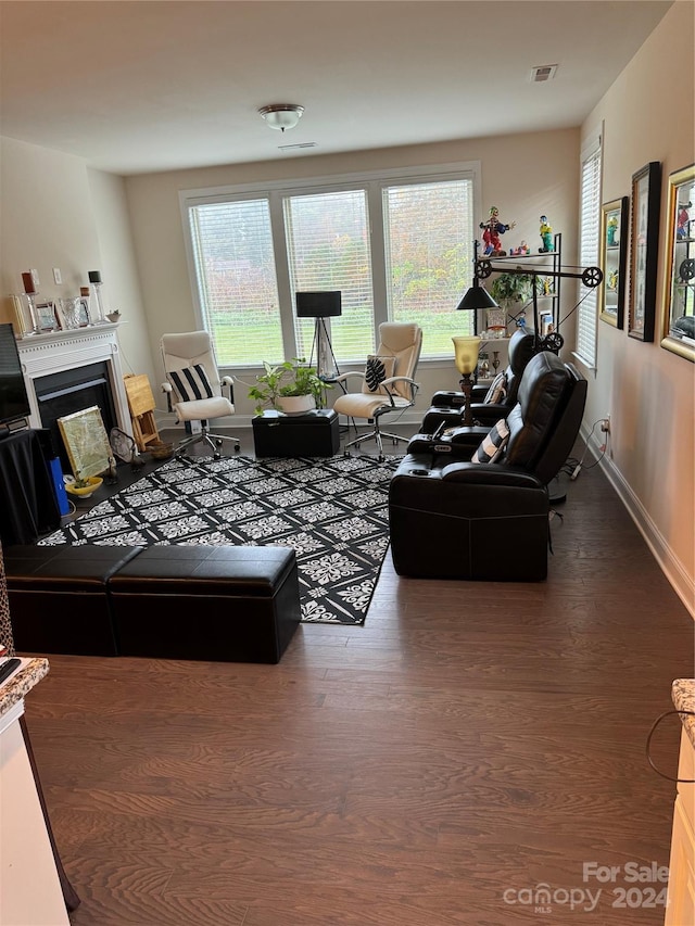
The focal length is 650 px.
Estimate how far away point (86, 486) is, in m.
4.930
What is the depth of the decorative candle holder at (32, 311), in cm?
478.9
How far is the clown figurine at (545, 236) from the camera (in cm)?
578.3
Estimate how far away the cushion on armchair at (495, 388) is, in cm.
462.9
